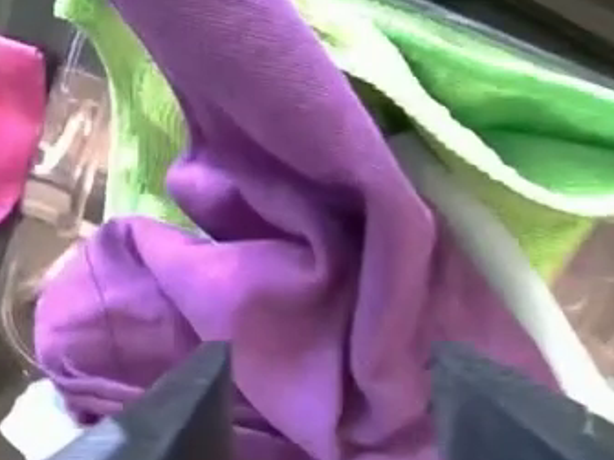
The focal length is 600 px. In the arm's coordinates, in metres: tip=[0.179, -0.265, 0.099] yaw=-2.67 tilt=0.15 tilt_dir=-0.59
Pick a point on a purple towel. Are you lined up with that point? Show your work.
Purple towel: pixel (288, 297)
Where the gripper would land: (335, 325)
Error right in the picture ≈ -0.010 m
Error up in the picture ≈ 0.007 m
Picture right, in the arm's axes = (cos(yaw), sin(yaw)) = (cos(-2.67), sin(-2.67)) = (-0.891, -0.454)
Picture up, in the arm's axes = (-sin(yaw), cos(yaw)) = (0.454, -0.891)
Move = error right · picture right + error up · picture up = -0.010 · (-0.891, -0.454) + 0.007 · (0.454, -0.891) = (0.012, -0.002) m
Goal = tip + move = (0.179, -0.265) + (0.012, -0.002) = (0.191, -0.267) m
Distance to move = √(0.012² + (-0.002)²) = 0.012 m
Lined up (within 0.02 m)? 0.012 < 0.02, so yes
